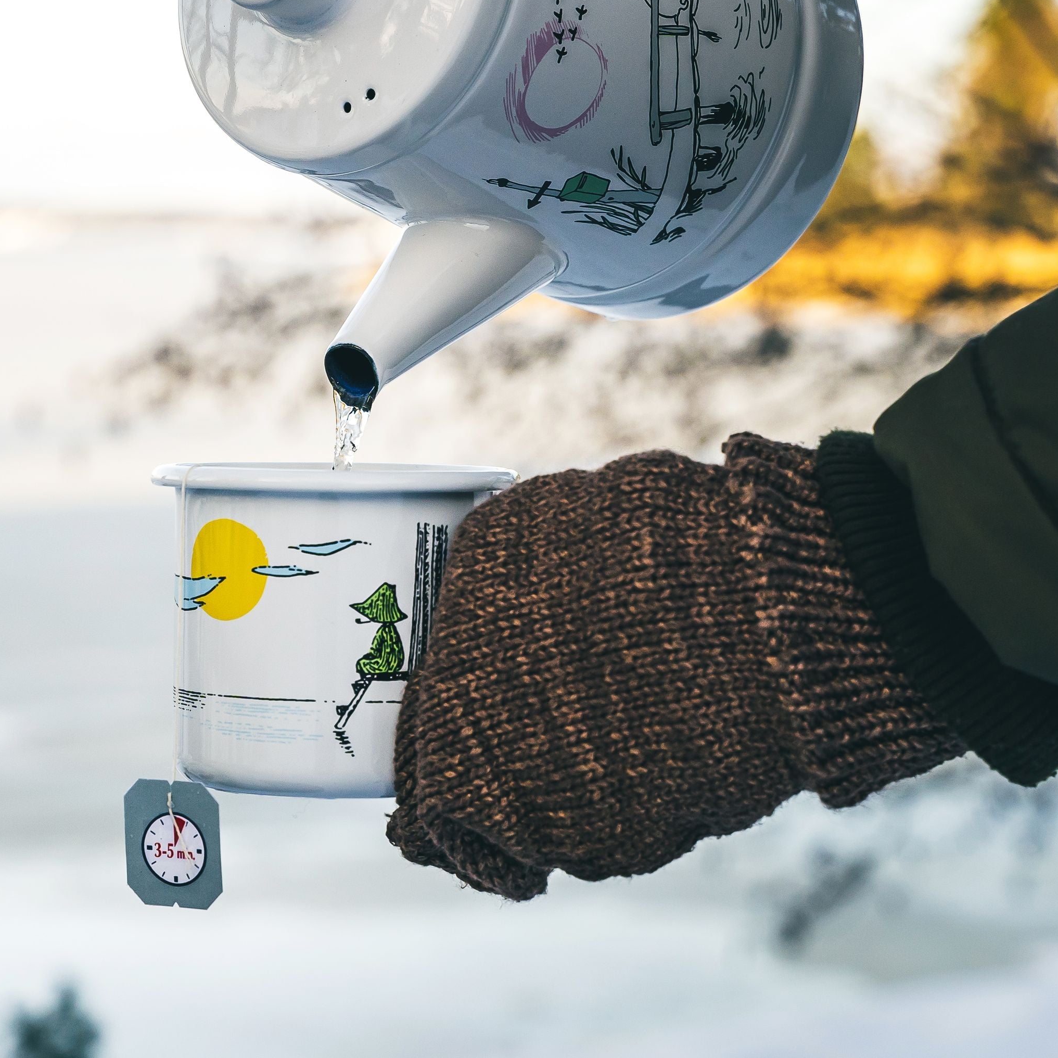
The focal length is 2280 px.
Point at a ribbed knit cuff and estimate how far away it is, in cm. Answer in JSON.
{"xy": [824, 635], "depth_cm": 51.5}
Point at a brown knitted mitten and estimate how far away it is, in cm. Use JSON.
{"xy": [646, 674], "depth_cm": 52.7}
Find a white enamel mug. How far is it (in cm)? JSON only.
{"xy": [307, 615], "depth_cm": 57.4}
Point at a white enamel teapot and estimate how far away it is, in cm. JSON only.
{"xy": [512, 41], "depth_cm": 57.3}
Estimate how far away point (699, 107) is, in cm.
61.7
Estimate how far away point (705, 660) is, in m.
0.521
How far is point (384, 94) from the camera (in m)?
0.570
